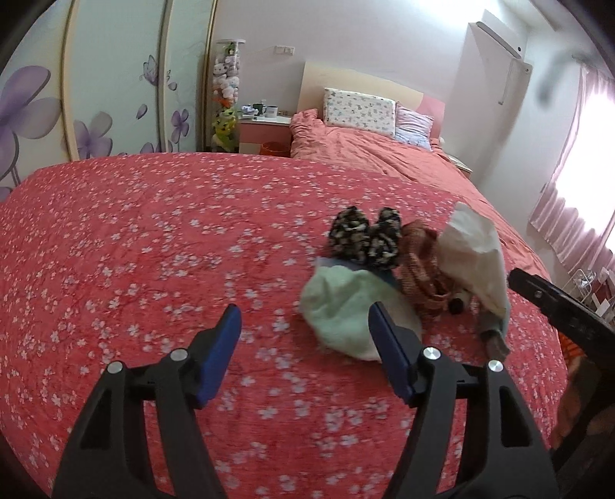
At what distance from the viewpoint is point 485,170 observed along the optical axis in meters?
2.327

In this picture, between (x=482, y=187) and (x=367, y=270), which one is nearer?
(x=367, y=270)

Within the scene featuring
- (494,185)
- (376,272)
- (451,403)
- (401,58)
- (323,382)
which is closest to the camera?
(451,403)

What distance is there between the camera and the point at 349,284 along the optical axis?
0.170 metres

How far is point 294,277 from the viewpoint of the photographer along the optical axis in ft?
0.679

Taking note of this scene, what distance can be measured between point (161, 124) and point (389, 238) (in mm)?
1540

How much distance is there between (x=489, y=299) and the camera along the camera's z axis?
0.572ft

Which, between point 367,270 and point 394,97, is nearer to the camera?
point 367,270

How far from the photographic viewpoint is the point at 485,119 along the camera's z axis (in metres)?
1.856

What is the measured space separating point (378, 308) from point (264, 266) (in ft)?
0.414

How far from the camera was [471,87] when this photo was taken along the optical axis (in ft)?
5.286

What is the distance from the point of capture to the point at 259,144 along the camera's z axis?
1743 millimetres

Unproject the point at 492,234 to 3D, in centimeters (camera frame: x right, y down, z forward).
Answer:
(19.1, -1.8, 18.8)

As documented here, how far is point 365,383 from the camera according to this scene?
146 millimetres

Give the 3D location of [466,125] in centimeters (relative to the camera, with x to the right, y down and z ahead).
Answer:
(181.7, -143.9, 193.9)

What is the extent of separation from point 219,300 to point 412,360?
0.488 ft

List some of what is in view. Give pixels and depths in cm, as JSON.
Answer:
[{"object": "pale green rag", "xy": [342, 311], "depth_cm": 16.4}, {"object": "red flowery blanket", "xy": [154, 238], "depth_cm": 20.8}, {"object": "dark spotty cloth", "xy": [365, 236], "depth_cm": 19.2}, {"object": "crumpled white paper", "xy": [475, 255], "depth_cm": 18.4}]

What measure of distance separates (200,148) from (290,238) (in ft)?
7.068
